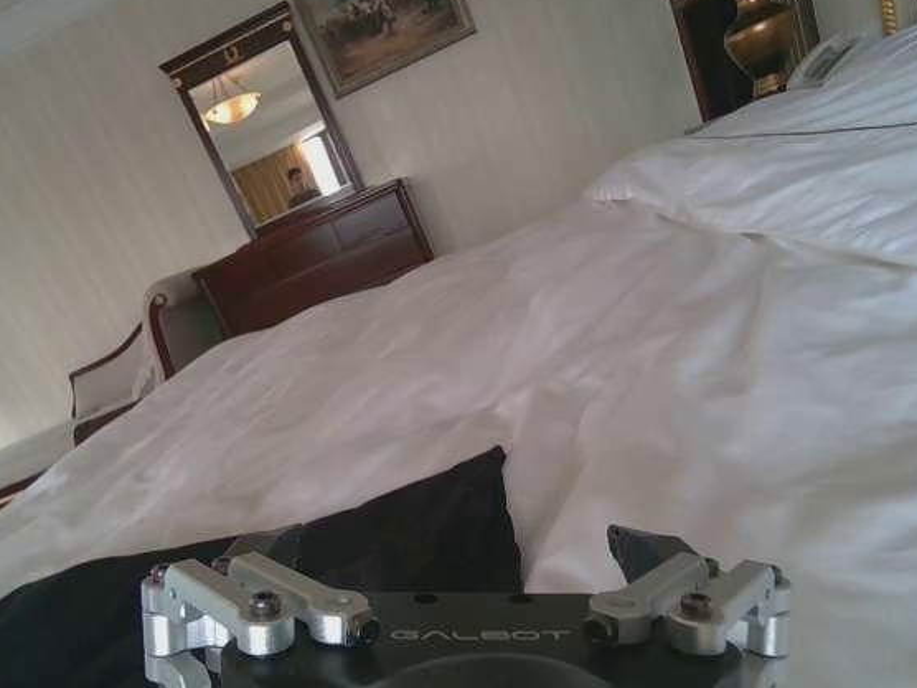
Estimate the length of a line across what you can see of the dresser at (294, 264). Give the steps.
Physical span ≈ 115.5 cm
Edge pixels: (206, 298), (418, 219)
Apparent span = √((418 - 206)² + (298 - 219)²) = 226 px
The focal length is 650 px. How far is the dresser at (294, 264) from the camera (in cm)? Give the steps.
Depth = focal length × physical span / apparent span = 650 × 115.5 / 226 = 332.2 cm
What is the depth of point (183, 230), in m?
3.662
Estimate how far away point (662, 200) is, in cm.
107.2
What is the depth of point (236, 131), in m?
3.455
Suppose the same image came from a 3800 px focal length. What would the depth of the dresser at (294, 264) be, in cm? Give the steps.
Depth = focal length × physical span / apparent span = 3800 × 115.5 / 226 = 1942.0 cm
